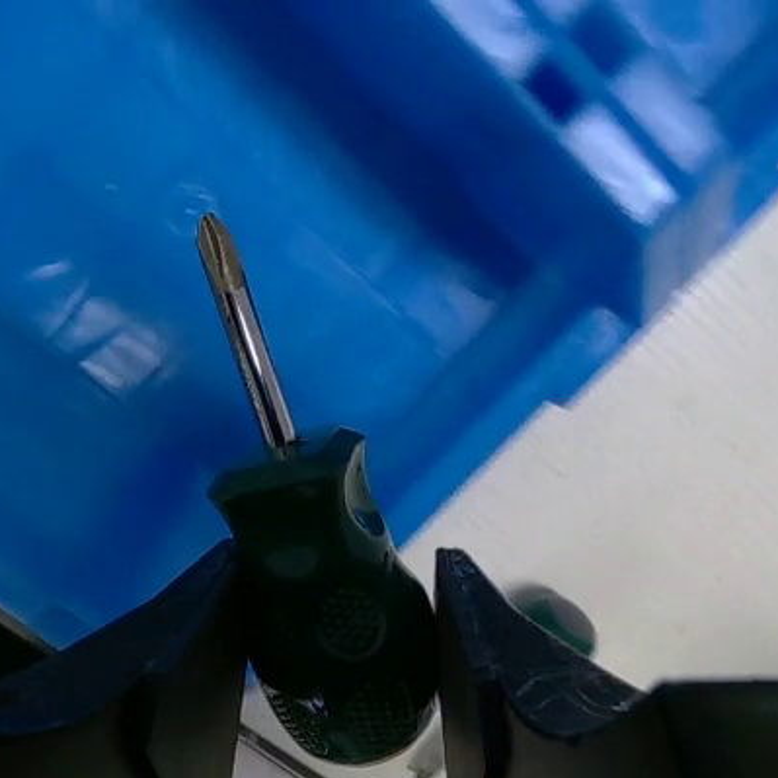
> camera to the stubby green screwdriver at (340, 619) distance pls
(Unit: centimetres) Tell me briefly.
The camera is 12.9 cm from the stubby green screwdriver at (340, 619).
